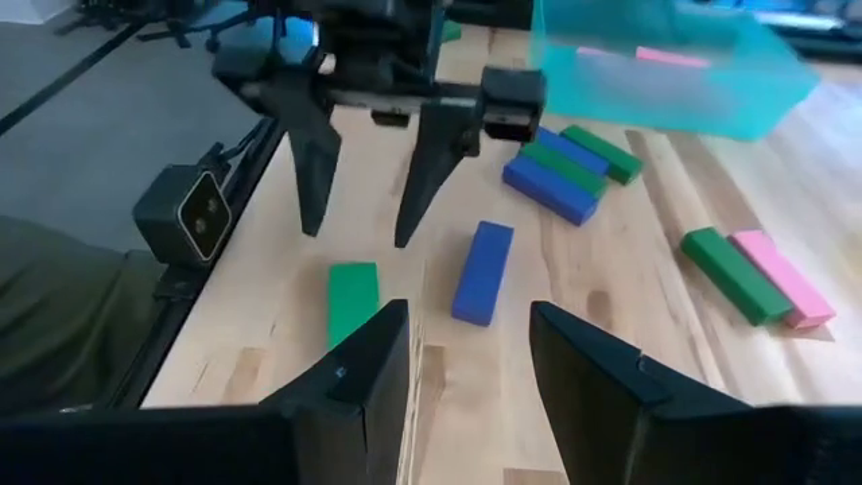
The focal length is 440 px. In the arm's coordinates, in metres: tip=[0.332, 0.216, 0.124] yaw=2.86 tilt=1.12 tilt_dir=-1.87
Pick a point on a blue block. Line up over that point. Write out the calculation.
Blue block: at (474, 303)
Where the gripper would land: (448, 478)
Gap right in the image ≈ 0.015 m
Gap up in the image ≈ 0.091 m
Image right, in the arm's axes = (cos(yaw), sin(yaw)) = (cos(2.86), sin(2.86)) = (-0.961, 0.278)
Image up, in the arm's axes = (-sin(yaw), cos(yaw)) = (-0.278, -0.961)
Move = gap right × image right + gap up × image up = 0.015 × (-0.961, 0.278) + 0.091 × (-0.278, -0.961) = (-0.040, -0.083) m
Target = tip + move = (0.332, 0.216) + (-0.040, -0.083) = (0.292, 0.133) m
Length of the move = √((-0.040)² + (-0.083)²) = 0.092 m
Lined up before the move (within 0.02 m)? 0.092 ≥ 0.02, so no
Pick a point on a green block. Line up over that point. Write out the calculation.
Green block: at (749, 290)
Where the gripper would land: (448, 478)
Gap right in the image ≈ 0.199 m
Gap up in the image ≈ 0.114 m
Image right, in the arm's axes = (cos(yaw), sin(yaw)) = (cos(2.86), sin(2.86)) = (-0.961, 0.278)
Image up, in the arm's axes = (-sin(yaw), cos(yaw)) = (-0.278, -0.961)
Move = gap right × image right + gap up × image up = 0.199 × (-0.961, 0.278) + 0.114 × (-0.278, -0.961) = (-0.223, -0.054) m
Target = tip + move = (0.332, 0.216) + (-0.223, -0.054) = (0.109, 0.162) m
Length of the move = √((-0.223)² + (-0.054)²) = 0.229 m
Lined up before the move (within 0.02 m)? 0.229 ≥ 0.02, so no
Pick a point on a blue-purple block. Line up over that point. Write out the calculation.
Blue-purple block: at (582, 156)
Where the gripper would land: (448, 478)
Gap right in the image ≈ 0.115 m
Gap up in the image ≈ 0.247 m
Image right, in the arm's axes = (cos(yaw), sin(yaw)) = (cos(2.86), sin(2.86)) = (-0.961, 0.278)
Image up, in the arm's axes = (-sin(yaw), cos(yaw)) = (-0.278, -0.961)
Move = gap right × image right + gap up × image up = 0.115 × (-0.961, 0.278) + 0.247 × (-0.278, -0.961) = (-0.179, -0.205) m
Target = tip + move = (0.332, 0.216) + (-0.179, -0.205) = (0.153, 0.011) m
Length of the move = √((-0.179)² + (-0.205)²) = 0.272 m
Lined up before the move (within 0.02 m)? 0.272 ≥ 0.02, so no
